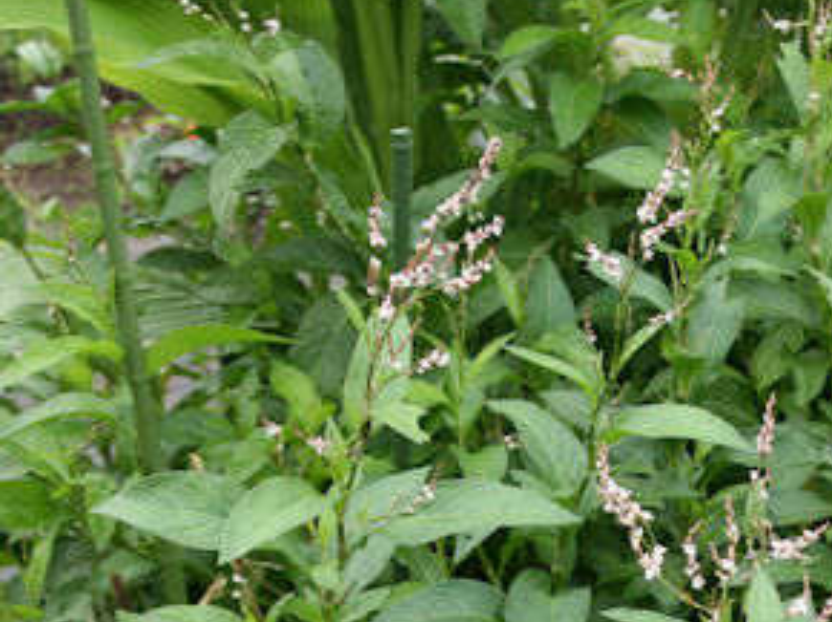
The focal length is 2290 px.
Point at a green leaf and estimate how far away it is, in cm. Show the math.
Pixel: (474, 511)
Edges: (388, 523), (572, 514)
Span in pixels = sqrt((572 - 388)^2 + (523 - 514)^2) = 184 px
Physical span ≈ 10.2 cm
Depth = focal length * physical span / span in pixels = 2290 * 10.2 / 184 = 126.9 cm
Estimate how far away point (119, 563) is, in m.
1.61
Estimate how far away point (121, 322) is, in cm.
160.3
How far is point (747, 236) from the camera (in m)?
1.54
